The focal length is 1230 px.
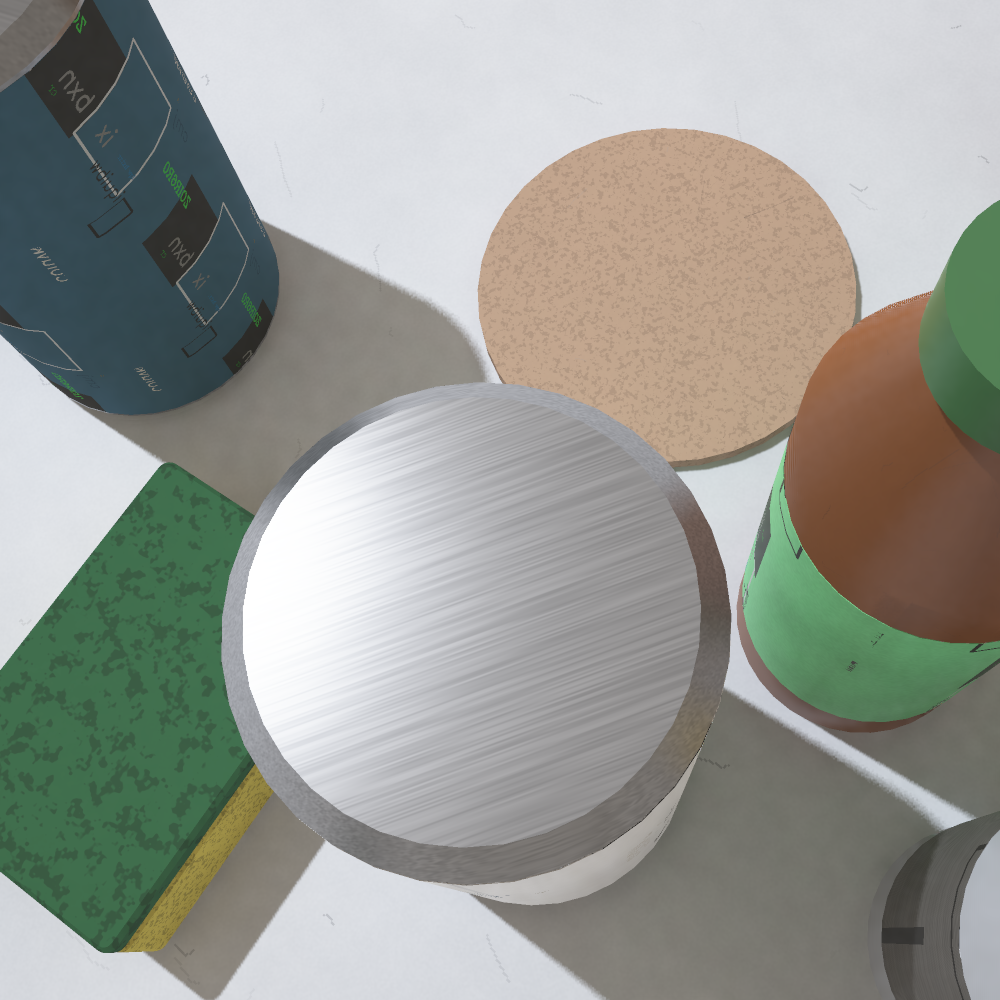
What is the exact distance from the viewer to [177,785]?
0.244 meters

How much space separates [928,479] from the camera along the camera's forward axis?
0.156 meters

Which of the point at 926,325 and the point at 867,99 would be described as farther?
the point at 867,99

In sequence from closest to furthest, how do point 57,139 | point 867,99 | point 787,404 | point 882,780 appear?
point 57,139 → point 882,780 → point 787,404 → point 867,99

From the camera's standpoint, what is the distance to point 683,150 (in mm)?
311

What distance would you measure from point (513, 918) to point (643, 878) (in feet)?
0.094

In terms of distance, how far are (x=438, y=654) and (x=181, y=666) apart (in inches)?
4.55

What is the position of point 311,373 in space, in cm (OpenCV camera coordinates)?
(-4.7, -3.1, 30.5)

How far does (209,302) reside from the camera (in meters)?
0.274

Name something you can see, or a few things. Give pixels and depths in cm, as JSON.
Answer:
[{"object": "sponge", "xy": [129, 726], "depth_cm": 24.9}]

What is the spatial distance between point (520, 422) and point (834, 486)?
0.045m

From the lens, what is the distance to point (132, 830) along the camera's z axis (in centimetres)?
24.2

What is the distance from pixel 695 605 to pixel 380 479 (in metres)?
0.044

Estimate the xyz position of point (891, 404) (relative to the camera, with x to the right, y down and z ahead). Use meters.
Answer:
(0.050, -0.012, 0.158)

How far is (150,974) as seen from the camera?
0.856 ft

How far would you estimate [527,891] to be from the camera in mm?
180

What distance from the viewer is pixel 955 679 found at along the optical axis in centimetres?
21.0

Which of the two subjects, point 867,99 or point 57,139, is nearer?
point 57,139
